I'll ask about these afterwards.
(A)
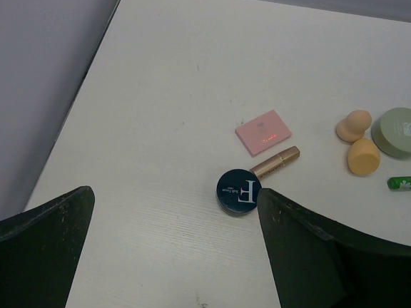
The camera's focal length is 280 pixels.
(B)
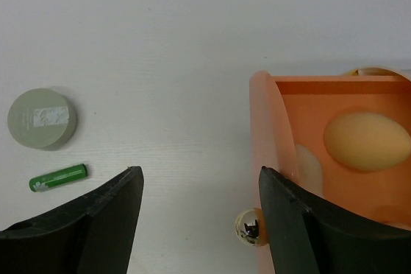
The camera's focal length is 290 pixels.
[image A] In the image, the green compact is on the right.
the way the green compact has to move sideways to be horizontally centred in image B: right.
